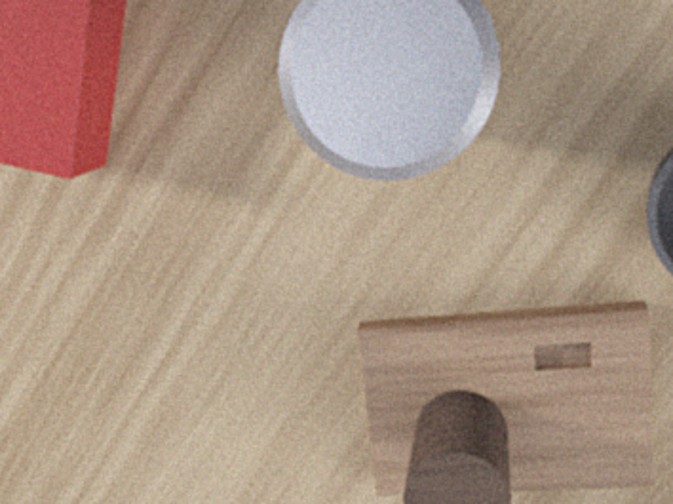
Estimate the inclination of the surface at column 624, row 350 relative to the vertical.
About 90 degrees.

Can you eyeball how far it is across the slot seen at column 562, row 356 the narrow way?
About 1.0 centimeters.

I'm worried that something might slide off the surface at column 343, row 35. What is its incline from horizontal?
About 0 degrees.

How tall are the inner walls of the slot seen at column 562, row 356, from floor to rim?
About 0.5 centimeters.

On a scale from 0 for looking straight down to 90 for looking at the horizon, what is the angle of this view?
About 16 degrees.

